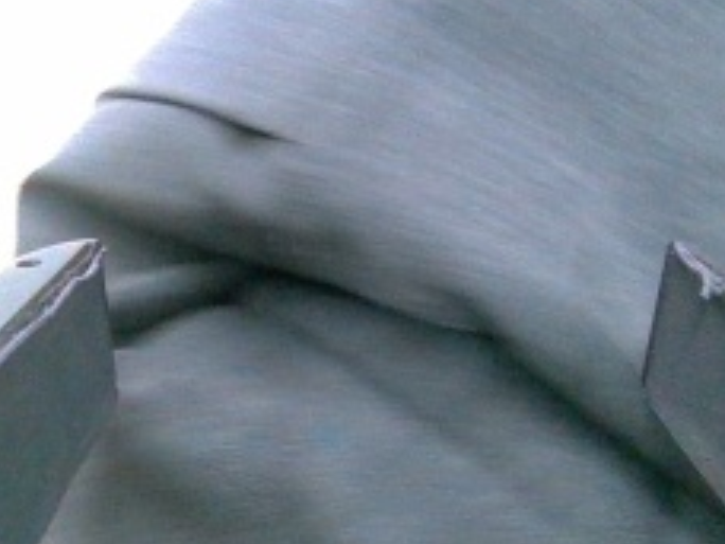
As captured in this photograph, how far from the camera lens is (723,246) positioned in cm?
15.2

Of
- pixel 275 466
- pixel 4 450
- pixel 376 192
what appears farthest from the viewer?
pixel 376 192

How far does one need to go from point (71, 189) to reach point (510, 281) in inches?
3.56

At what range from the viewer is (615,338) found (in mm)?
129

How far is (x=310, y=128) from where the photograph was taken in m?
0.14

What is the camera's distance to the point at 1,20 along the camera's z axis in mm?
225

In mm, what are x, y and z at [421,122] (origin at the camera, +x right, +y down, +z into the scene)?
(13, -33, 153)

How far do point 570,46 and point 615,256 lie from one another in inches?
2.21

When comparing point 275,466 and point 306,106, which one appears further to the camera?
point 306,106

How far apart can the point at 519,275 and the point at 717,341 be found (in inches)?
1.89

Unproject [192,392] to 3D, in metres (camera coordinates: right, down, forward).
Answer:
(-0.031, 0.022, 0.126)

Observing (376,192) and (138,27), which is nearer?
(376,192)

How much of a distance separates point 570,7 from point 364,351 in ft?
0.33

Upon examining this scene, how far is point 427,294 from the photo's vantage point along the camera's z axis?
137mm

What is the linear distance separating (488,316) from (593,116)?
6.3 cm

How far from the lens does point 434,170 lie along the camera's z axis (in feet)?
0.48

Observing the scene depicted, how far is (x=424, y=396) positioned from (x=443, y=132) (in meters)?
0.06

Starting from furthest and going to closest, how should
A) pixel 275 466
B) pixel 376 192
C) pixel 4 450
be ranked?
1. pixel 376 192
2. pixel 275 466
3. pixel 4 450

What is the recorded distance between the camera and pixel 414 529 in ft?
0.37

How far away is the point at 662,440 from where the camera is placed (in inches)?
4.78

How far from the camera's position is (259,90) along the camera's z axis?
15.1 centimetres

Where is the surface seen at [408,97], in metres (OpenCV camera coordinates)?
(0.010, -0.039, 0.156)
